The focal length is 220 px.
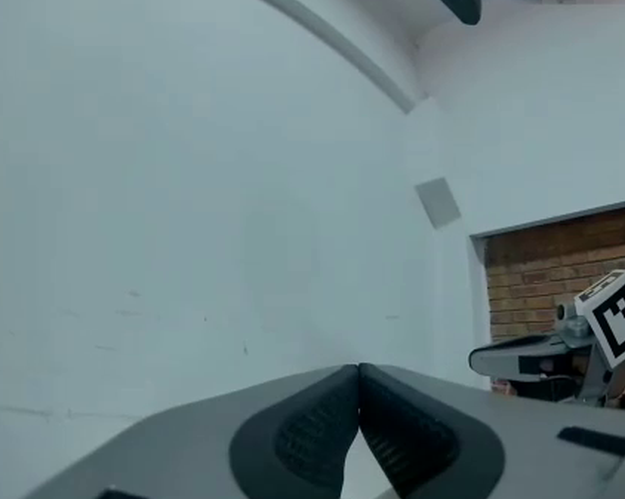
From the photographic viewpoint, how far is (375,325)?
64.4 centimetres

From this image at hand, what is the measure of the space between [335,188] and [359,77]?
0.679 meters

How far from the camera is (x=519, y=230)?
816 mm

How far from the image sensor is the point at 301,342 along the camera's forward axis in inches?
19.58

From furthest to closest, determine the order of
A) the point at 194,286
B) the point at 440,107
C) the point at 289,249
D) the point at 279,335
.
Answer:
the point at 440,107, the point at 289,249, the point at 279,335, the point at 194,286

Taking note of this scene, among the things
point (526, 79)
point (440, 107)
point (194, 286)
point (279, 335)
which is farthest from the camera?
point (440, 107)

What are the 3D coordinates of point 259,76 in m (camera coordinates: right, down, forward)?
(-0.172, -0.500, 0.573)

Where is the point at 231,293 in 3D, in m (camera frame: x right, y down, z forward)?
(-0.160, 0.086, 0.437)

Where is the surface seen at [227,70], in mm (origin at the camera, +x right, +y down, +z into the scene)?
(-247, -475, 514)

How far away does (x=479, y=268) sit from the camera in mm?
928

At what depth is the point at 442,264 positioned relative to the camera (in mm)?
947

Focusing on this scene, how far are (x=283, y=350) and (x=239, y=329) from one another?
0.109 metres

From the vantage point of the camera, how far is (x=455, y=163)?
0.982 m

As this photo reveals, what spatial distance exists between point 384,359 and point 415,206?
0.679 meters

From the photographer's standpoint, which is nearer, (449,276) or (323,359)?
(323,359)

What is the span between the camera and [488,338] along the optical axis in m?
0.855

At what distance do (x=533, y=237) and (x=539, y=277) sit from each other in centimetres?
20.2

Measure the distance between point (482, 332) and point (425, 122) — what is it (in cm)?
114.1

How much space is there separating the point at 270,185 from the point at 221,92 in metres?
0.275

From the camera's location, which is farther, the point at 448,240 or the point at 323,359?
the point at 448,240

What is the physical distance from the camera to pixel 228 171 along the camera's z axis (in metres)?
0.482

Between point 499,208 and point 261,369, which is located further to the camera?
point 499,208

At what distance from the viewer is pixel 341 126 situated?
740 millimetres
